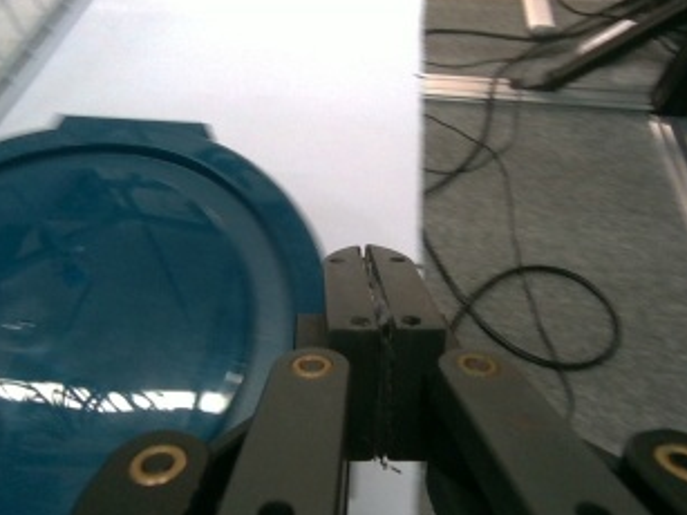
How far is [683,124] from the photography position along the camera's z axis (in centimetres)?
123.3

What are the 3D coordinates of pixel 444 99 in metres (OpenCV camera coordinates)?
(0.256, -0.404, 1.257)

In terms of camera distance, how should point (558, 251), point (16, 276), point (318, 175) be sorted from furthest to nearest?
point (558, 251) > point (318, 175) > point (16, 276)

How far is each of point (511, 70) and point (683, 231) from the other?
598 millimetres

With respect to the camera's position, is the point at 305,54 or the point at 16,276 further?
the point at 305,54

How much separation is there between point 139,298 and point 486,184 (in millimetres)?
1028

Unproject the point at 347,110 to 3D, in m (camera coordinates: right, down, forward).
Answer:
(0.002, -0.081, 0.268)

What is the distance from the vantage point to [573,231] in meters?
1.03

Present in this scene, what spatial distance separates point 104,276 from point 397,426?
124 millimetres

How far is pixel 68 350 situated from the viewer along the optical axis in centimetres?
15.0

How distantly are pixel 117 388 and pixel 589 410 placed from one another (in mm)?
857

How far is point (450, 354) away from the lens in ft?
0.24

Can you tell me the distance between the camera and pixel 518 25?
1.46m

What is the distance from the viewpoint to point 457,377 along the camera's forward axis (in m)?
0.07

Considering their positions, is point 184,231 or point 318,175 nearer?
point 184,231

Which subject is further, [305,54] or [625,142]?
[625,142]

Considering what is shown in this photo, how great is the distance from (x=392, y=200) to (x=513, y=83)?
1225 mm

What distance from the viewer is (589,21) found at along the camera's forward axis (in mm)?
1465

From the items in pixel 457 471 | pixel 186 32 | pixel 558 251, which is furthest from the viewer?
pixel 558 251

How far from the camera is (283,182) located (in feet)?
0.77

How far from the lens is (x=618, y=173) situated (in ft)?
3.71

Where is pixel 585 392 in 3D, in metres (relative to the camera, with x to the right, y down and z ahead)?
(0.408, 0.229, 0.837)

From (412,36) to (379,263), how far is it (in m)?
0.25
